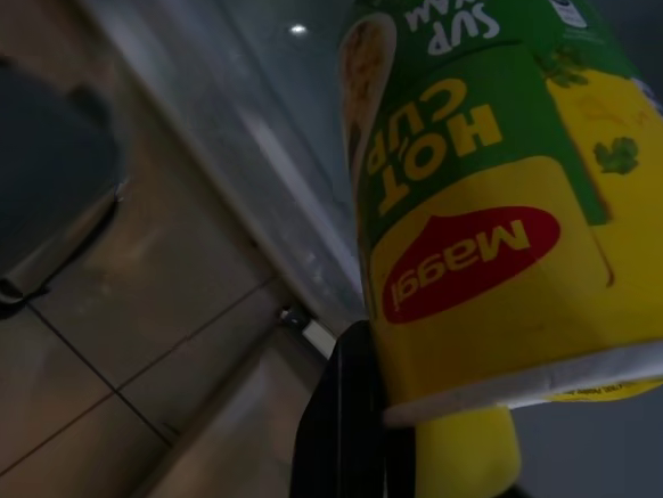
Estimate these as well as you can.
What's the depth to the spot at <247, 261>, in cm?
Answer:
It's about 59cm away.
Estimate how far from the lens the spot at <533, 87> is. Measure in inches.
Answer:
I'd estimate 3in.
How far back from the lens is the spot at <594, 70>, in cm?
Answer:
About 7cm.
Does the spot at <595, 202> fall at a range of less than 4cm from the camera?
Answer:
No.
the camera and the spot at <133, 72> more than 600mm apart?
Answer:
No.
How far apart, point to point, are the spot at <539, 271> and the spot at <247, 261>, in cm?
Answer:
Looks like 55cm.
